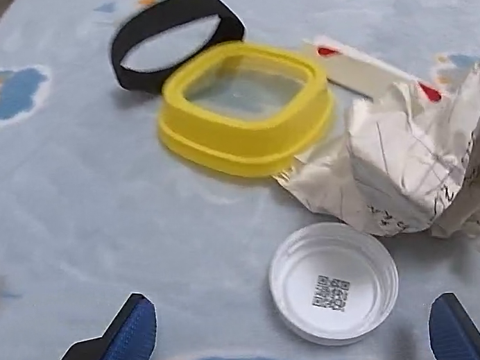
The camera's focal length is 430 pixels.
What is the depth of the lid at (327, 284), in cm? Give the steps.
Physical size ~ 3.9 cm
Edge pixels: (282, 315), (384, 247)
Apparent size = sqrt((384 - 282)**2 + (315 - 247)**2) = 123 px
Distance from the camera = focal length * physical size / apparent size = 430 * 3.9 / 123 = 13.6 cm
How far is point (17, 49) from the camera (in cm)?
22.0
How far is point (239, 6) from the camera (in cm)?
24.7
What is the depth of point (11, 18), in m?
0.25
